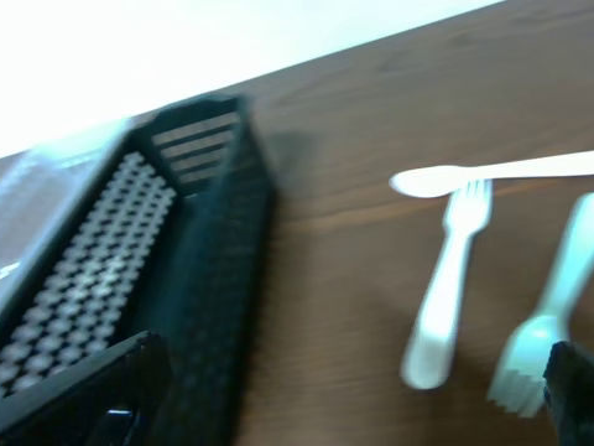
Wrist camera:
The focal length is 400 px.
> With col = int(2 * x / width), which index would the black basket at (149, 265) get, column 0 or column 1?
column 0
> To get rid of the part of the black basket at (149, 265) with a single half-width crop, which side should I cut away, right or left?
left
